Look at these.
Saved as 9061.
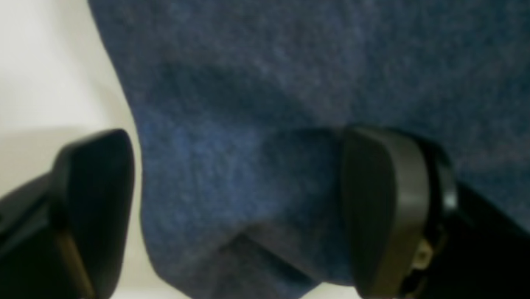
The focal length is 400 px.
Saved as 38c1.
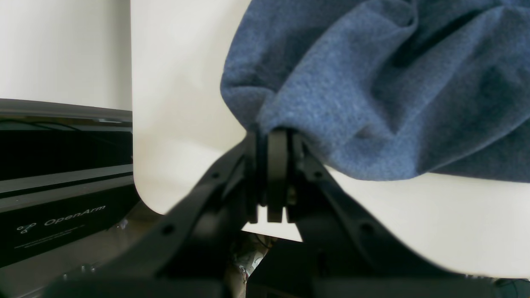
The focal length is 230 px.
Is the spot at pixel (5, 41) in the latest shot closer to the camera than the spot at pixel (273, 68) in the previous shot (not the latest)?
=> no
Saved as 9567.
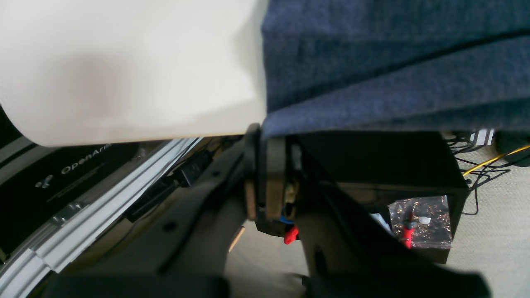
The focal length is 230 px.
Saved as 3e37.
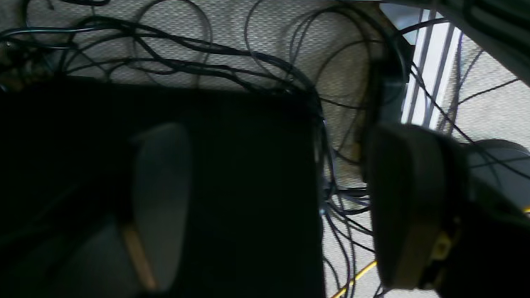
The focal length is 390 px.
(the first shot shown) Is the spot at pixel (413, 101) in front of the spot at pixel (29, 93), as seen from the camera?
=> yes
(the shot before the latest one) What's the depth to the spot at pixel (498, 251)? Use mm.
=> 910 millimetres
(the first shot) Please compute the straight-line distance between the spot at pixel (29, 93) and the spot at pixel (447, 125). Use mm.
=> 157 millimetres
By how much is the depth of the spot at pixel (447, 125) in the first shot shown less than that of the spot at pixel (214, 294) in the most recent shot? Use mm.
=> 194 millimetres
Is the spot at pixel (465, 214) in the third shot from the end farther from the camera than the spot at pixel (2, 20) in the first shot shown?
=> yes
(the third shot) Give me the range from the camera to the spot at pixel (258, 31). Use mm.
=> 111 millimetres
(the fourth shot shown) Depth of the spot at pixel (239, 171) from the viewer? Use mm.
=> 459 millimetres
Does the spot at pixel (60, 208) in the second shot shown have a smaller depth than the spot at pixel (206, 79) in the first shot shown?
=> no
